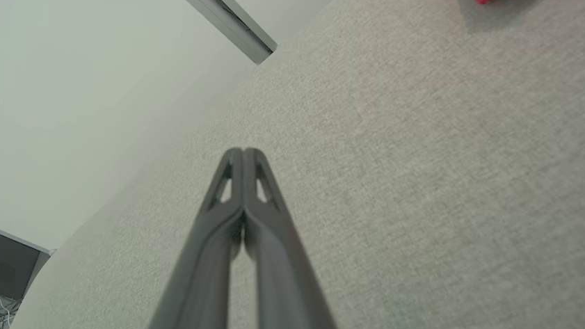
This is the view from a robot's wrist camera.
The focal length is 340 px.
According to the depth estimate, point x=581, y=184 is 15.0 cm from the camera.
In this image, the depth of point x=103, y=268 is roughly 39.4 cm.
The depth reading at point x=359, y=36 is 30.2 cm.
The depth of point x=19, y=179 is 87.0 cm.
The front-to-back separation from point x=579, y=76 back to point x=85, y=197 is 78.2 cm.
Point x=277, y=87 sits 34.9 cm from the camera.
